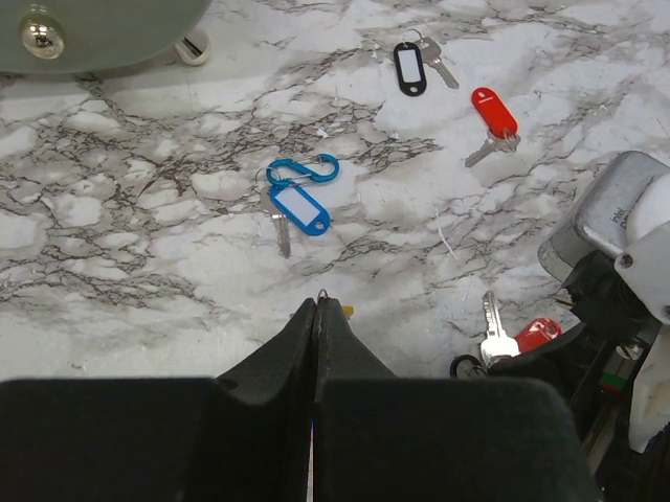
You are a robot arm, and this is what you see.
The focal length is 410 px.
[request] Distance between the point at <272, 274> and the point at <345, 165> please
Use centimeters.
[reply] Roughly 10 cm in a straight line.
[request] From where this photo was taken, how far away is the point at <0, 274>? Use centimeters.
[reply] Its depth is about 25 cm.
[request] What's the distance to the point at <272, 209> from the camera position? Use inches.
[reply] About 11 in.
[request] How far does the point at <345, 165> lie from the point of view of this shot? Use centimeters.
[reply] Somewhere near 30 cm.
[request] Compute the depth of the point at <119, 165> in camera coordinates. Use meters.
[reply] Somewhere near 0.28 m.
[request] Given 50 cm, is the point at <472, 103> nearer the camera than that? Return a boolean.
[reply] True
